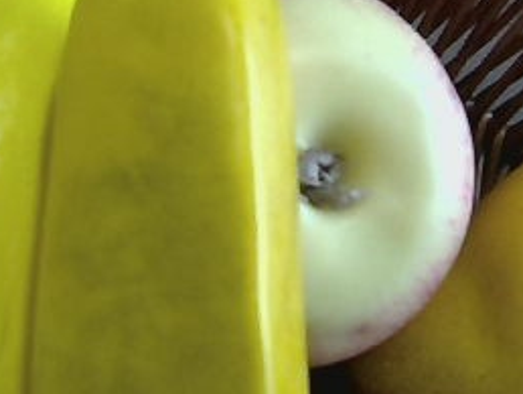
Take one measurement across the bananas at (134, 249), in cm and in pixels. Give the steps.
Physical span ≈ 3.9 cm
Endpoints: (34, 254), (296, 243)
Apparent span = sqrt((296 - 34)^2 + (254 - 243)^2) = 262 px
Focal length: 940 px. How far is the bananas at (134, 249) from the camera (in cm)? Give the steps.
Distance = focal length * physical span / apparent span = 940 * 3.9 / 262 = 14.0 cm
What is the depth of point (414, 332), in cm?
20.0
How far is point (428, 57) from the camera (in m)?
0.18
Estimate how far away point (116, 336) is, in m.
0.13
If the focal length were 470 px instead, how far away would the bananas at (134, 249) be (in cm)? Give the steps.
Distance = focal length * physical span / apparent span = 470 * 3.9 / 262 = 7.0 cm
